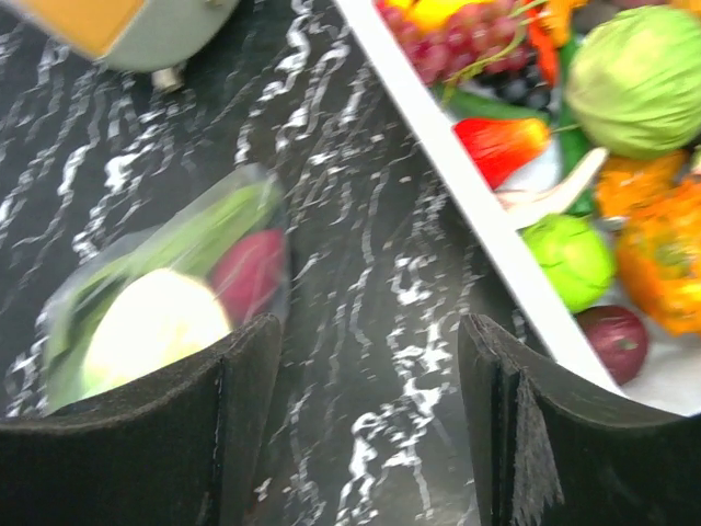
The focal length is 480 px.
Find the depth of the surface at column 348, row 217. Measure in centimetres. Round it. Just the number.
42

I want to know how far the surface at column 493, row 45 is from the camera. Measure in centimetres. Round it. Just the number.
35

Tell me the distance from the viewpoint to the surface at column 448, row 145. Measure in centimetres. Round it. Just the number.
26

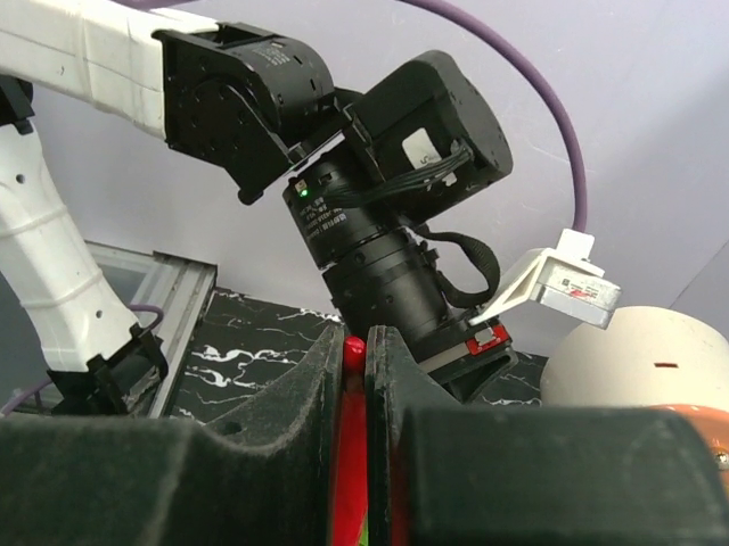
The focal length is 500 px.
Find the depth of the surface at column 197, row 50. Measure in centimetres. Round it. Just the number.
23

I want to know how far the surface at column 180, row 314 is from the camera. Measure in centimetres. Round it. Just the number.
69

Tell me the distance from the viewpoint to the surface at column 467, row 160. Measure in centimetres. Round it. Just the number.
22

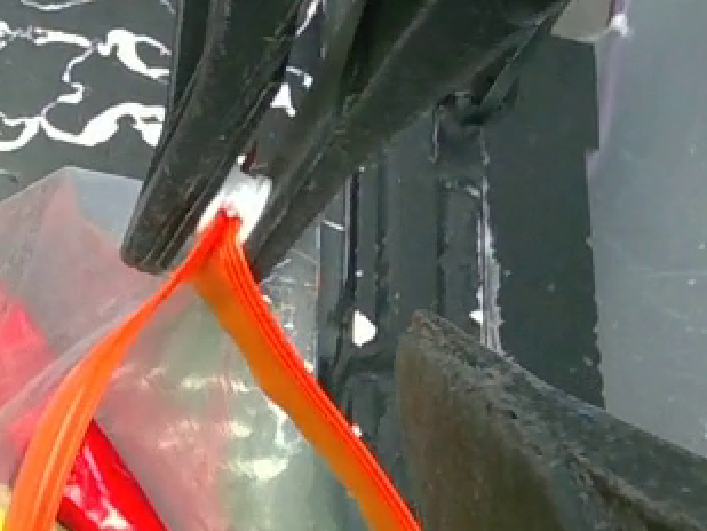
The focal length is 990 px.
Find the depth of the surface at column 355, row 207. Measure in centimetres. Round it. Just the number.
48

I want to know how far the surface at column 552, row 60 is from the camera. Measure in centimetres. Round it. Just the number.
54

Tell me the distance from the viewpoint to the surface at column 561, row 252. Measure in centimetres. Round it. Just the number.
50

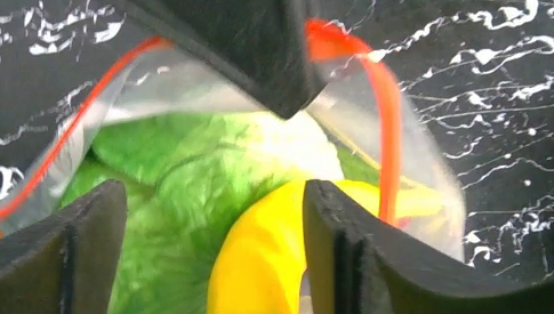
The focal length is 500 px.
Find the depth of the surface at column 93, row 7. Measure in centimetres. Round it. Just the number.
42

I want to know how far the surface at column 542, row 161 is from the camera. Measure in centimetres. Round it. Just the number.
44

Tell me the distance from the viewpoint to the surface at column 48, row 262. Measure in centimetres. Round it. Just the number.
8

